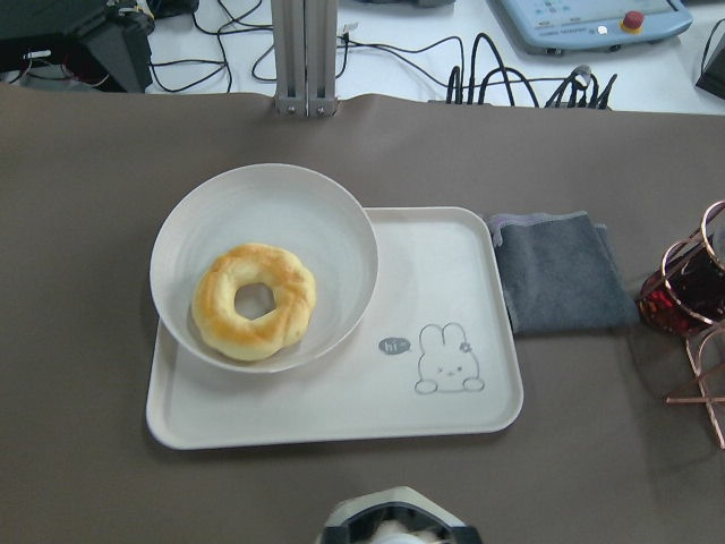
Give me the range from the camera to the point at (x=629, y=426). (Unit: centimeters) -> 44.5
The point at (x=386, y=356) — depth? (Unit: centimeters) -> 46.0
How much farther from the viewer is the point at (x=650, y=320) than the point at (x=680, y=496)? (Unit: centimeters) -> 6.7
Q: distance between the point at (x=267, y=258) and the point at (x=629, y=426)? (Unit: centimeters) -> 34.0
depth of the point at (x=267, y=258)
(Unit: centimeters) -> 46.0
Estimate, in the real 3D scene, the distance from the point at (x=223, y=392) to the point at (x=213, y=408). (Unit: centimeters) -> 1.5
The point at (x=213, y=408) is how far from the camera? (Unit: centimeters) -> 42.6
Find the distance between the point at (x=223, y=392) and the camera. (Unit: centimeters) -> 43.3
